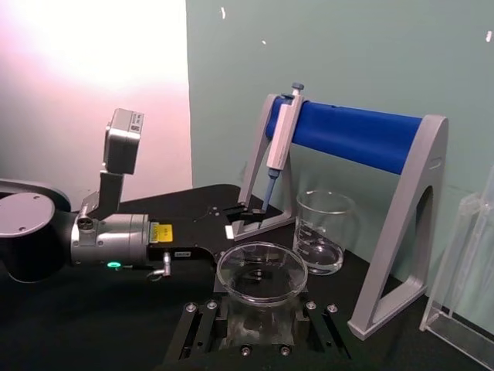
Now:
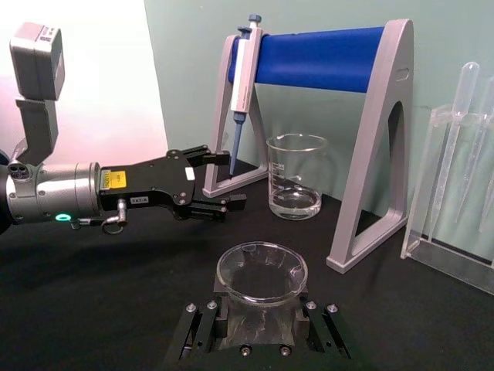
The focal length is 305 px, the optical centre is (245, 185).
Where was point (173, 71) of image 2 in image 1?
[207, 108]
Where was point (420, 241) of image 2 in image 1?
[439, 314]
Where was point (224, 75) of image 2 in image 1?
[262, 130]
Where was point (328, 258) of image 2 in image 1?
[349, 322]
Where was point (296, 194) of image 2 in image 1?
[319, 248]
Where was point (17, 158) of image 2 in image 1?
[87, 213]
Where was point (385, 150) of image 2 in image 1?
[410, 219]
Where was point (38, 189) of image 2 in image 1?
[98, 240]
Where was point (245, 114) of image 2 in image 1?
[279, 171]
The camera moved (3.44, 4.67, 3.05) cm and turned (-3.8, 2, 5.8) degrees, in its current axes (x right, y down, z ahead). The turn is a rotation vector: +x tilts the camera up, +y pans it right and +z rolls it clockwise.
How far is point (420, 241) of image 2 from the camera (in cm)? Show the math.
Match in image 1: (439, 314)
Lens distortion: small
Without the rotation = (439, 314) rotated by (3.8, -2, -5.8) degrees = (431, 270)
Disparity in y = 270 − 241 = 29 px
Pixels from centre = 270 − 185 = 85 px
Depth = (focal length × move down − pixels from centre × move ahead) ÷ disparity = (305 × 4.67 − 85 × 3.05) ÷ 29 = (1424.35 − 259.25) ÷ 29 = 1165.1 ÷ 29 = 40.2 cm
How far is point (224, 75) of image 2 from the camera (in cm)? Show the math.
Match in image 1: (262, 130)
Lens distortion: small
Without the rotation = (262, 130) rotated by (3.8, -2, -5.8) degrees = (245, 108)
Disparity in y = 108 − 75 = 33 px
Pixels from centre = 108 − 185 = -77 px
Depth = (focal length × move down − pixels from centre × move ahead) ÷ disparity = (305 × 4.67 − (-77) × 3.05) ÷ 33 = (1424.35 − (-234.85)) ÷ 33 = 1659.2 ÷ 33 = 50.3 cm
